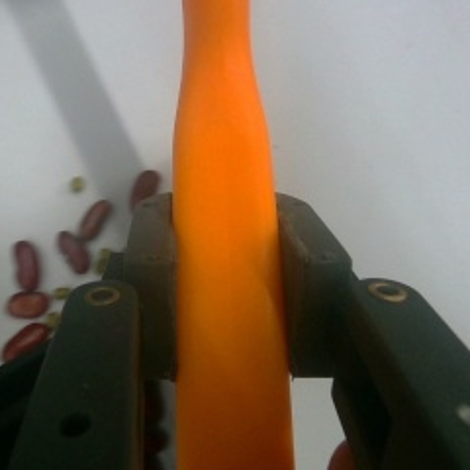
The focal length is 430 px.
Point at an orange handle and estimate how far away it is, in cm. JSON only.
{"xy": [232, 378], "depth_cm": 7.7}
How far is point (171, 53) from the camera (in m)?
0.17
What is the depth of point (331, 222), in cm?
16.9
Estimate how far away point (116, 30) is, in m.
0.17
